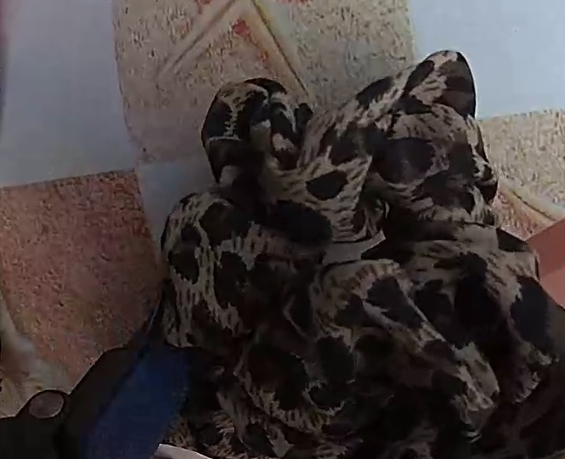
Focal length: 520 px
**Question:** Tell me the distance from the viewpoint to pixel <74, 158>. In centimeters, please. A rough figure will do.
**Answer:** Estimated at 12 cm.

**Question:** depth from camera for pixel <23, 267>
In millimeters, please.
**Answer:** Its depth is about 141 mm.

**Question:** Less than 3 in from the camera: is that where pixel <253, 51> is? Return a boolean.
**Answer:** false

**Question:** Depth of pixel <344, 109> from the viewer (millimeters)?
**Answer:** It's 85 mm away.

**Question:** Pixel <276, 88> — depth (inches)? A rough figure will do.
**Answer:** Estimated at 4 in.

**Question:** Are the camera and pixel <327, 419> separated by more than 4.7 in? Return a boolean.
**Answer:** false

